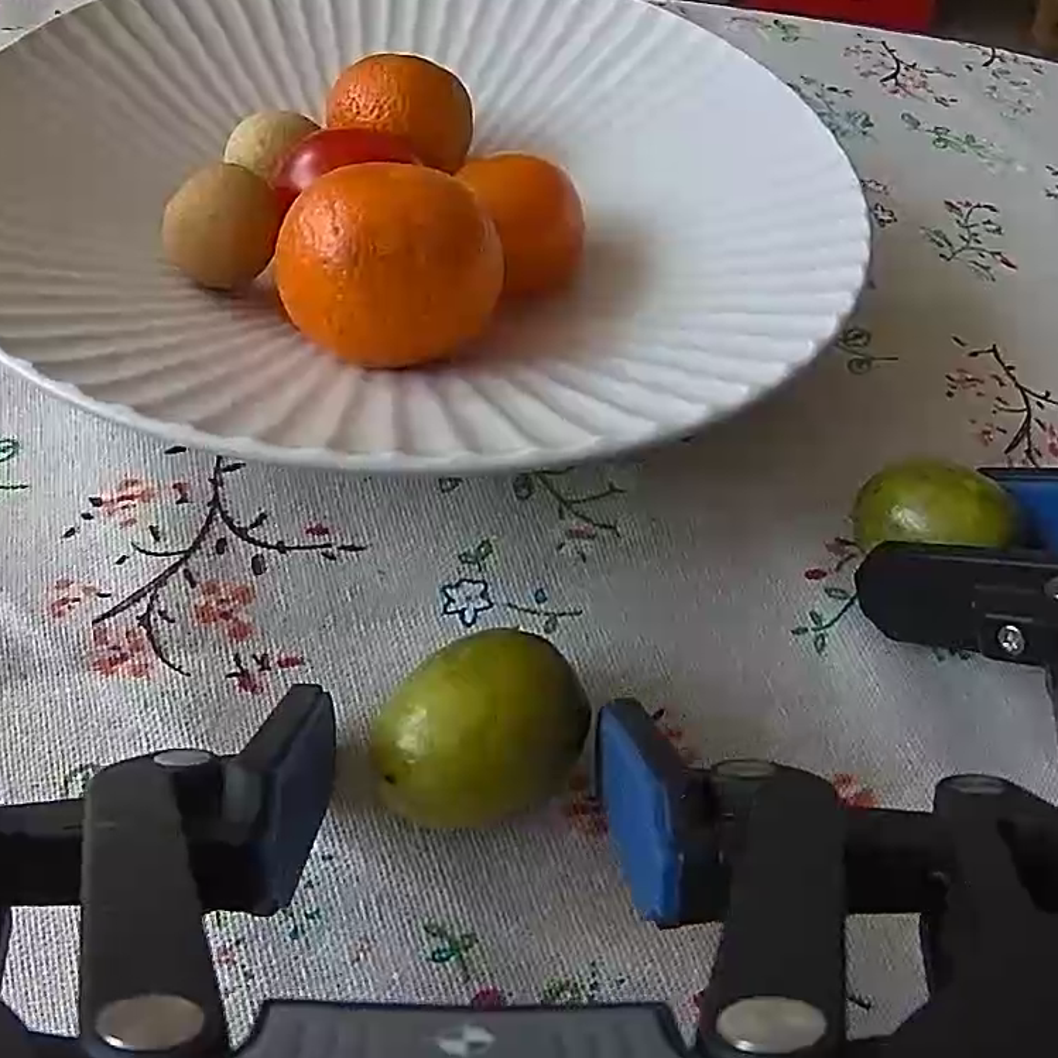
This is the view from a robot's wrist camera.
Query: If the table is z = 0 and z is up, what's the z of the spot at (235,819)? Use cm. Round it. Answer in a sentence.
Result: Relative to the table, the height of the spot at (235,819) is 5 centimetres.
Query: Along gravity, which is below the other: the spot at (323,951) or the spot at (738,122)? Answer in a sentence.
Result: Of the spot at (323,951) and the spot at (738,122), the spot at (323,951) is lower.
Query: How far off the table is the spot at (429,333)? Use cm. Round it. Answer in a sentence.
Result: Measured up from the table, the spot at (429,333) is at 3 centimetres.
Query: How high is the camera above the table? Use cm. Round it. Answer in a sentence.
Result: The lens's height over the table is 15 centimetres.
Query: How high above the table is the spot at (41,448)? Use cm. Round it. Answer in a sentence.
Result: Relative to the table, the height of the spot at (41,448) is 0 centimetres.
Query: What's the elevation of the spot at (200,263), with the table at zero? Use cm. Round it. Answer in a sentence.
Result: Relative to the table, the height of the spot at (200,263) is 2 centimetres.
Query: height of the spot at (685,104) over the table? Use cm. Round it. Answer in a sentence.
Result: Measured up from the table, the spot at (685,104) is at 3 centimetres.
